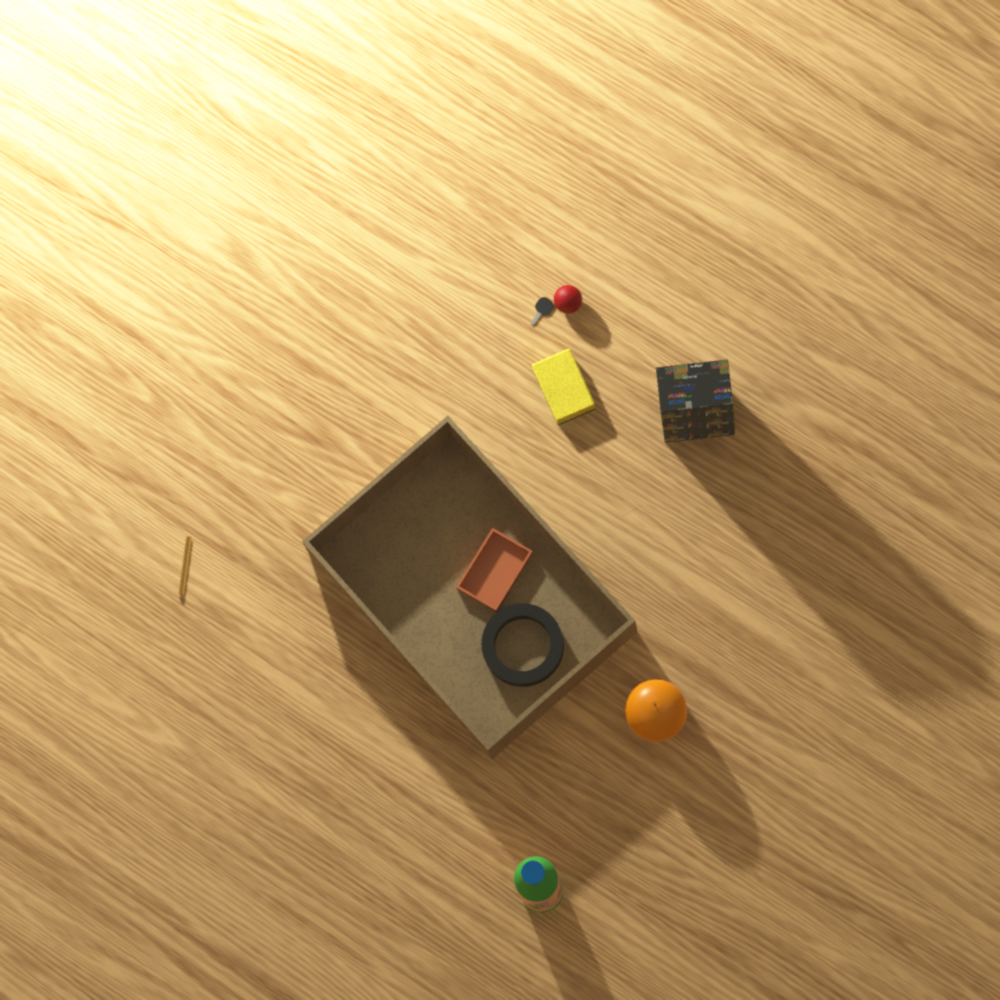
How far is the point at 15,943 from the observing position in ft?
16.759

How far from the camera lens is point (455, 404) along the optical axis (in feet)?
17.185

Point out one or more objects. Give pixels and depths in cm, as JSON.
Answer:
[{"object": "tray", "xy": [494, 570], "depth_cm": 517.3}, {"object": "sponge", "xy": [563, 387], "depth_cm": 520.7}]

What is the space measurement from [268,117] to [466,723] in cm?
92.5

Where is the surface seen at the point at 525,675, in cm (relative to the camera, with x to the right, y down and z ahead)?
(3.4, 23.4, 511.4)

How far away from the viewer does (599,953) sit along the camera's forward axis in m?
5.046

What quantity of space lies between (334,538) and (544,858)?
557 mm

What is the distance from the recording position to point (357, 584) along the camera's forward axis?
5186 mm

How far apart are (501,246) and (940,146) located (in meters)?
0.619

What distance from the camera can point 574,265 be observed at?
527.2 centimetres

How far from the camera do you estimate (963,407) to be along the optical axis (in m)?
5.183

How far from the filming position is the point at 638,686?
5071 mm

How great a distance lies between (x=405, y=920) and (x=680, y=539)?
2.070ft

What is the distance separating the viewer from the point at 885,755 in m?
5.080

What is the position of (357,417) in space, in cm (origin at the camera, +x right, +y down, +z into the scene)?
(-19.5, -11.3, 524.4)
